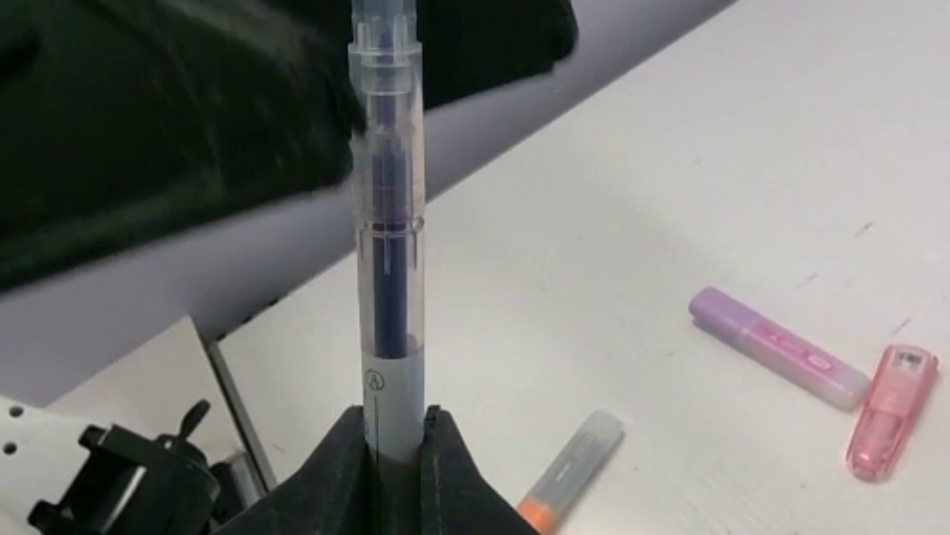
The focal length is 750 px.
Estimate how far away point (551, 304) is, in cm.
55.9
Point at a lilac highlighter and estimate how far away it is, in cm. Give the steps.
Pixel: (727, 318)
Edges: (692, 300), (861, 397)
Size in pixels = sqrt((861 - 692)^2 + (397 - 300)^2) = 195 px
Real size ≈ 11.6 cm
Depth = focal length * real size / size in pixels = 750 * 11.6 / 195 = 44.6 cm
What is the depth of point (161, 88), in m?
0.075
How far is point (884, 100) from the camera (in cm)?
56.8
